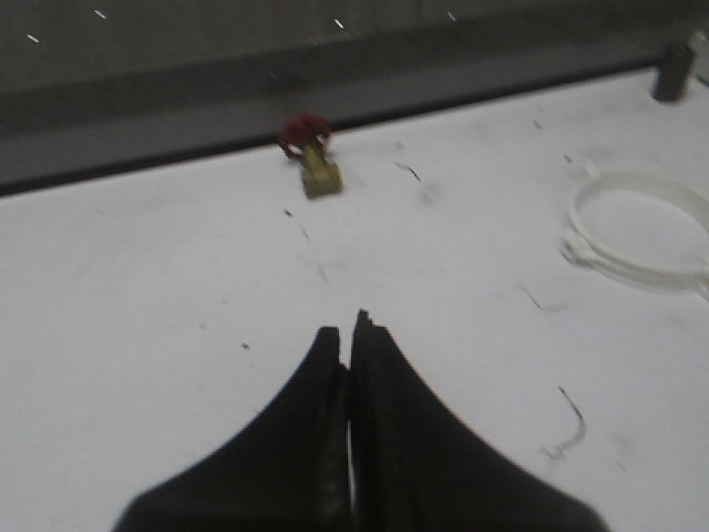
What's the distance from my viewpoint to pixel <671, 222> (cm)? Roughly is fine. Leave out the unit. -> 45
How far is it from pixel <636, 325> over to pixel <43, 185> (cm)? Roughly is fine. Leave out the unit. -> 53
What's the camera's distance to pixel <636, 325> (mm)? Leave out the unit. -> 370
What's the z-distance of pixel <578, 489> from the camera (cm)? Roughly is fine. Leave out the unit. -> 29
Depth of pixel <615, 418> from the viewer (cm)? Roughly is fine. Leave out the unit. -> 32
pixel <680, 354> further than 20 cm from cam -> Yes.
